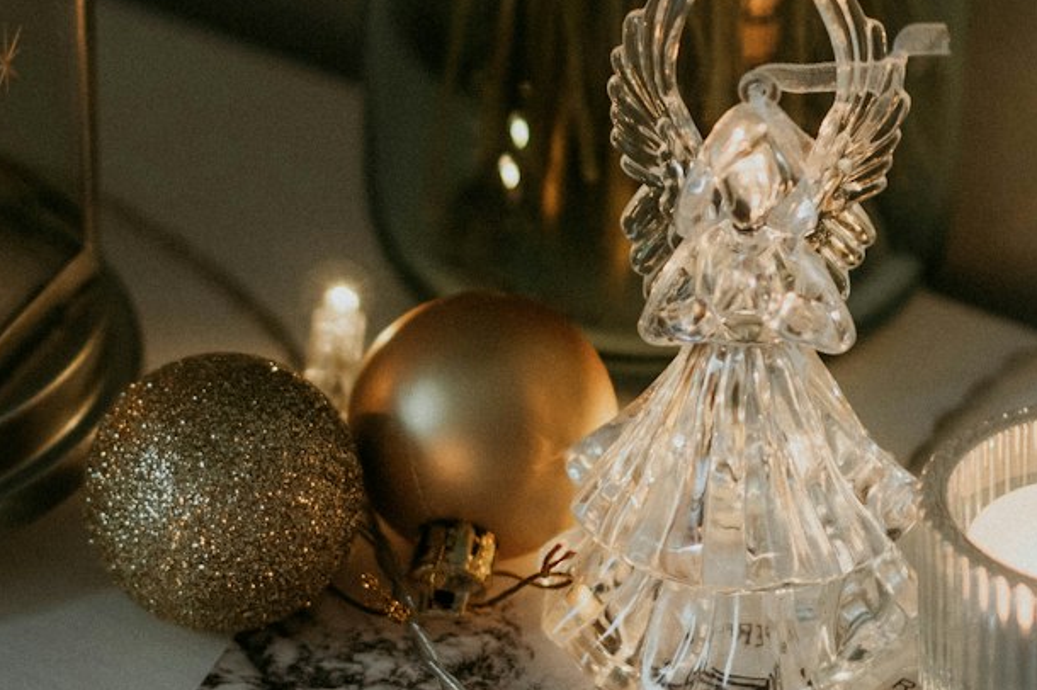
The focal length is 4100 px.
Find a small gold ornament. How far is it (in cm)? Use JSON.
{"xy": [225, 492], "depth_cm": 55.6}
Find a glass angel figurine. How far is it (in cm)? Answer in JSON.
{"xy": [745, 388], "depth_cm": 54.9}
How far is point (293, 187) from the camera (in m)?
0.700
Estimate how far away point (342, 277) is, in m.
0.671
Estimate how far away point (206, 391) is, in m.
0.564
